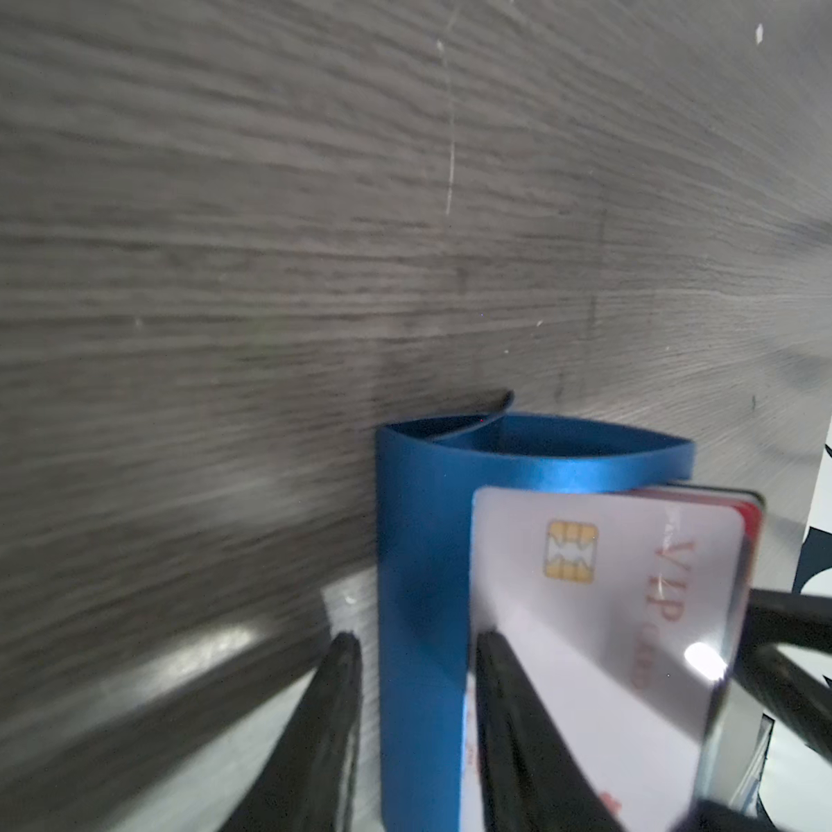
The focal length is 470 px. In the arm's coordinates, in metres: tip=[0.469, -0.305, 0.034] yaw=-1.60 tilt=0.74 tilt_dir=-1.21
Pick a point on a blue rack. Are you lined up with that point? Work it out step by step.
Blue rack: pixel (417, 548)
Spot straight below the gripper: (405, 670)
Gap right in the picture ≈ 0.002 m
Gap up in the picture ≈ 0.026 m
Picture right, in the arm's axes = (cos(yaw), sin(yaw)) = (cos(-1.60), sin(-1.60)) = (-0.029, -1.000)
Picture up, in the arm's axes = (-sin(yaw), cos(yaw)) = (1.000, -0.029)
Move = gap right × picture right + gap up × picture up = 0.002 × (-0.029, -1.000) + 0.026 × (1.000, -0.029) = (0.026, -0.003) m
New position = tip + move = (0.469, -0.305) + (0.026, -0.003) = (0.495, -0.308) m
Distance to move = √(0.026² + (-0.003)²) = 0.026 m
Lined up (within 0.02 m)? 0.026 ≥ 0.02, so no
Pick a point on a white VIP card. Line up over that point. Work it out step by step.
White VIP card: pixel (604, 604)
Spot straight below the gripper: (405, 670)
Gap right in the picture ≈ 0.021 m
Gap up in the picture ≈ 0.021 m
Picture right, in the arm's axes = (cos(yaw), sin(yaw)) = (cos(-1.60), sin(-1.60)) = (-0.029, -1.000)
Picture up, in the arm's axes = (-sin(yaw), cos(yaw)) = (1.000, -0.029)
Move = gap right × picture right + gap up × picture up = 0.021 × (-0.029, -1.000) + 0.021 × (1.000, -0.029) = (0.020, -0.022) m
New position = tip + move = (0.469, -0.305) + (0.020, -0.022) = (0.489, -0.327) m
Distance to move = √(0.020² + (-0.022)²) = 0.030 m
Lined up before the move (within 0.02 m)? 0.030 ≥ 0.02, so no
